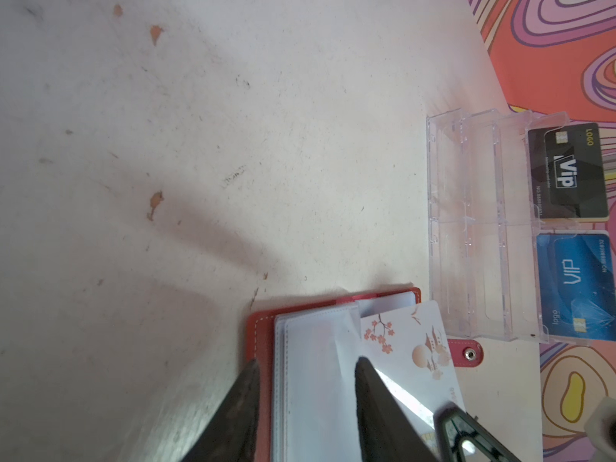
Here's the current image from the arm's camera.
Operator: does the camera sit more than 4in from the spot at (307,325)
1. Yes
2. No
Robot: 1
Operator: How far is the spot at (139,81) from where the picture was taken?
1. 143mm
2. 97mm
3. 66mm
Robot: 2
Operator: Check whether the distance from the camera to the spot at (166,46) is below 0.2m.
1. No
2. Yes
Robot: 2
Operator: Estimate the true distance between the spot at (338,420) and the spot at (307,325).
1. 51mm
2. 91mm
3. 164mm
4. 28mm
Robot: 1
